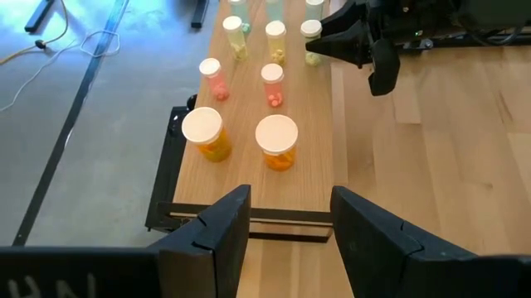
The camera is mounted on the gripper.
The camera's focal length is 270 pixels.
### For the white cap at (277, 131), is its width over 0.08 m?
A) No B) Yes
A

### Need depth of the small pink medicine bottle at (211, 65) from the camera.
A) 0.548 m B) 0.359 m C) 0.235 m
B

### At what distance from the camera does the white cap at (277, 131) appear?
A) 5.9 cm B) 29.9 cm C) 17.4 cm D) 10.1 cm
B

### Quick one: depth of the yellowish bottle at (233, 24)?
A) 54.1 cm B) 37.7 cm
B

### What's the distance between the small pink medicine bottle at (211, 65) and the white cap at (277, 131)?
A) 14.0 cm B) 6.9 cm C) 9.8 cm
A

